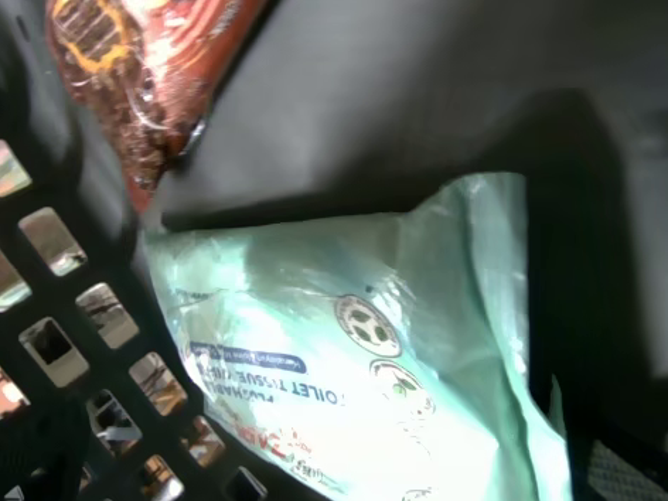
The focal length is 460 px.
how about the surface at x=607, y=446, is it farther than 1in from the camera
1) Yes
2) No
1
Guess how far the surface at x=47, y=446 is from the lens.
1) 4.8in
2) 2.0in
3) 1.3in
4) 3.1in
4
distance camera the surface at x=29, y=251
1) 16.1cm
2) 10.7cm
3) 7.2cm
1
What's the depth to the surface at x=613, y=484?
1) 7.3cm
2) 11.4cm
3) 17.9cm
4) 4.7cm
1
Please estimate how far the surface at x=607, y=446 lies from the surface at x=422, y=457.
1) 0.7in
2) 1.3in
2
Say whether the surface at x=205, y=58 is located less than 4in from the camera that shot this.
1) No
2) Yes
2
